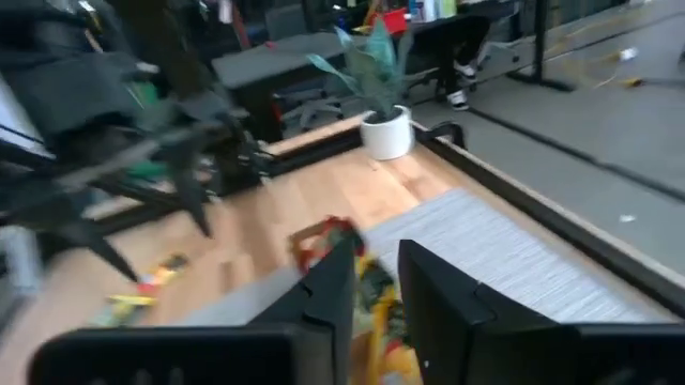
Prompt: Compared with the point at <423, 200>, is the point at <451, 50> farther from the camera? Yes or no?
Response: Yes.

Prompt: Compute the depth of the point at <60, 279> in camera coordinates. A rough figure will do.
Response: 582 millimeters.

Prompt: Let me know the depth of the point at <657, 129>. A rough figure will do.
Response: 2101 millimeters.

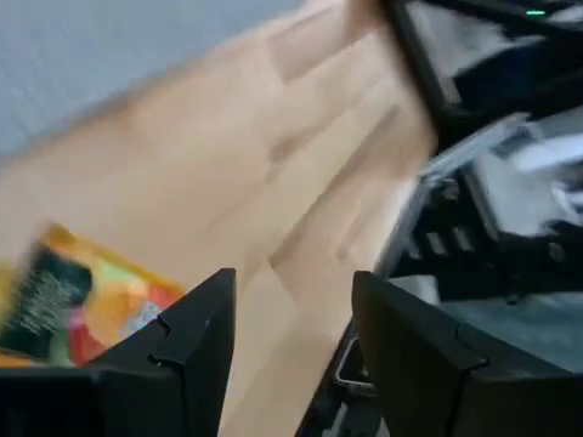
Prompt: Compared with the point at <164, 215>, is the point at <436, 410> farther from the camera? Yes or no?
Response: No.

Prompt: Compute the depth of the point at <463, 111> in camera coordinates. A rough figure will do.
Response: 574 millimeters.

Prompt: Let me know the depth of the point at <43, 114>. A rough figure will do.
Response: 169 millimeters.

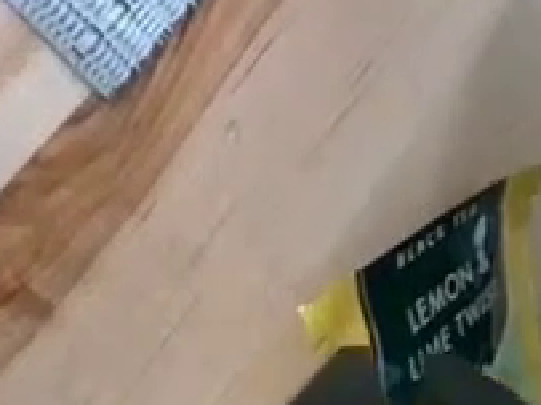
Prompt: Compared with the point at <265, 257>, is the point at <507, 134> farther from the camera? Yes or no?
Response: Yes.

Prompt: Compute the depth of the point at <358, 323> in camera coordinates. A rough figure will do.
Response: 124 millimeters.

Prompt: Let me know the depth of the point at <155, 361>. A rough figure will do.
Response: 109 millimeters.

